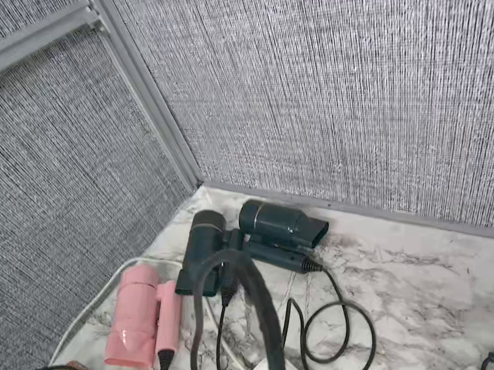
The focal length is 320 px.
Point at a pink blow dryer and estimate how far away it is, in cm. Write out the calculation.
Pixel: (141, 338)
Edges: (137, 367), (157, 272)
Size in the image = √((157 − 137)² + (367 − 272)²) = 97 px
Physical size ≈ 15.5 cm
Depth = focal length × physical size ÷ size in the image = 320 × 15.5 ÷ 97 = 51.1 cm
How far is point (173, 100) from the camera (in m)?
0.73
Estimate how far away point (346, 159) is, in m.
0.60
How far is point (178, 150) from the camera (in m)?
0.81
